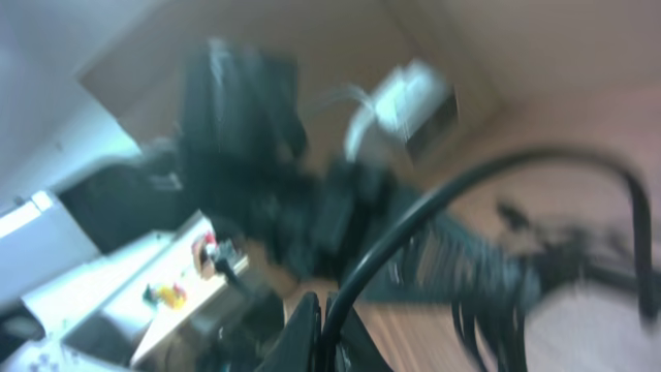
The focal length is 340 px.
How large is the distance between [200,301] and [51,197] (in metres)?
1.991

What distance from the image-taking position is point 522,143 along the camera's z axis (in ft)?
2.161

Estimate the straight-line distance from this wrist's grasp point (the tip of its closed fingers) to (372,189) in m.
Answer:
0.078

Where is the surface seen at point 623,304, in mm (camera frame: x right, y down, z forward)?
(284, 114, 318)

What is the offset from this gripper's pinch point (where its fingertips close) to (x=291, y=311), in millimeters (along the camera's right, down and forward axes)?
(-83, 261, 687)

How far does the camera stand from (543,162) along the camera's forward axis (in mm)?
563

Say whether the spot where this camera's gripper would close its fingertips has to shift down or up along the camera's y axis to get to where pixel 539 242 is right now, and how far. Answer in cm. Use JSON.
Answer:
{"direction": "down", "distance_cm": 4.1}

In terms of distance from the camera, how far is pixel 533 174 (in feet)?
1.838

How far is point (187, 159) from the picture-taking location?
0.704 ft

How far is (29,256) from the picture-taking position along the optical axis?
22.7 centimetres

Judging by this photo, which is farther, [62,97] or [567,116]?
[62,97]

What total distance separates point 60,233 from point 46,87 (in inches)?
76.84

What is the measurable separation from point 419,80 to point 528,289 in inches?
4.61

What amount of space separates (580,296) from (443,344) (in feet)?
0.541

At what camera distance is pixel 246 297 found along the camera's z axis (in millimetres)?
2202

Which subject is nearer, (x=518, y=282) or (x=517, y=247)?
(x=518, y=282)

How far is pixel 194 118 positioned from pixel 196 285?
6.848ft

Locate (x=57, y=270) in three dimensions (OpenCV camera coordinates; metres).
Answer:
(-0.187, 0.059, 0.229)

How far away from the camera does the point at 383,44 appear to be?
32.76 inches

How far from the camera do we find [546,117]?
0.670 metres

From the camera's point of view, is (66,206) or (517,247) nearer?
(66,206)

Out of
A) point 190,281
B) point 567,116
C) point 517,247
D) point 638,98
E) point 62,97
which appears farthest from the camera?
point 190,281

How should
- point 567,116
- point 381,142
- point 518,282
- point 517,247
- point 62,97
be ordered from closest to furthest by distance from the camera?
point 518,282, point 381,142, point 517,247, point 567,116, point 62,97

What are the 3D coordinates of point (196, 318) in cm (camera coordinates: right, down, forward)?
(-85.6, 87.7, 218.5)

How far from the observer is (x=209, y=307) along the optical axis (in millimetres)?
2171

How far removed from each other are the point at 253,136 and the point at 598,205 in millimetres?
453

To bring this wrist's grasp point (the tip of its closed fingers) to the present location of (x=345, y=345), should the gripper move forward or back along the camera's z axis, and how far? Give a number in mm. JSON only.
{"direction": "back", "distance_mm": 31}
